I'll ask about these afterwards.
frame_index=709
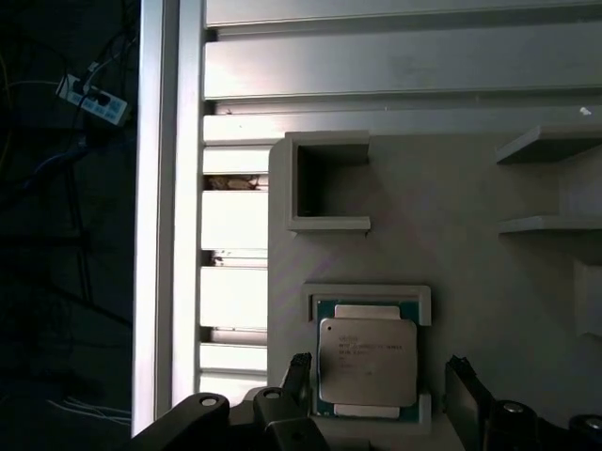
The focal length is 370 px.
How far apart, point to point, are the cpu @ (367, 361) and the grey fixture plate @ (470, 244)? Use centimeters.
7.0
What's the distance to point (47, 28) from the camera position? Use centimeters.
107.0
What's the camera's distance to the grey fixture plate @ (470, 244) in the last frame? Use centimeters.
16.9
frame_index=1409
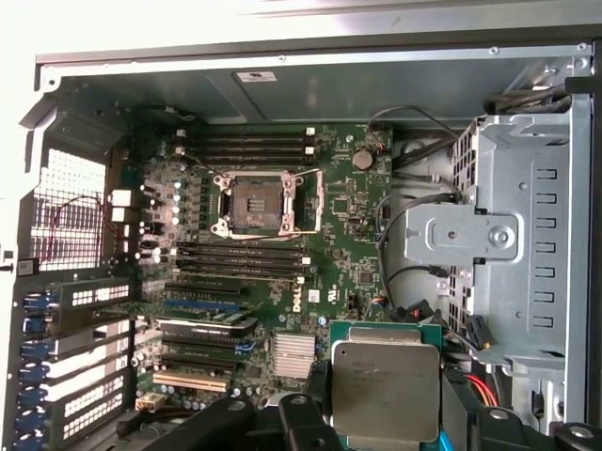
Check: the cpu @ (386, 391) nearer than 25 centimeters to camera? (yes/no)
Yes.
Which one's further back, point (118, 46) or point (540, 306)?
point (118, 46)
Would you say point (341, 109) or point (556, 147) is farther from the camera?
point (341, 109)
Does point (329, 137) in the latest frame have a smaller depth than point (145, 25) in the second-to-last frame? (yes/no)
No.
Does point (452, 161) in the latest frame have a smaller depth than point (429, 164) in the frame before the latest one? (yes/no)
No.
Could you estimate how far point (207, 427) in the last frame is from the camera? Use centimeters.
9.8
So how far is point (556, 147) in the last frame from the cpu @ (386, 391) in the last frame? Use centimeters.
24.7
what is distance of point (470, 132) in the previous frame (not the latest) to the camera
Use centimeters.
17.7
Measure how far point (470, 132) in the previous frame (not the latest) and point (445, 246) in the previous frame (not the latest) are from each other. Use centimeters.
5.7
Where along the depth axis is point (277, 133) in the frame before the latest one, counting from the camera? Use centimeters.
18.9
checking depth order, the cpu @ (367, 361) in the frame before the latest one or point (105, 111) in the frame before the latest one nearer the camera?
cpu @ (367, 361) in the frame before the latest one
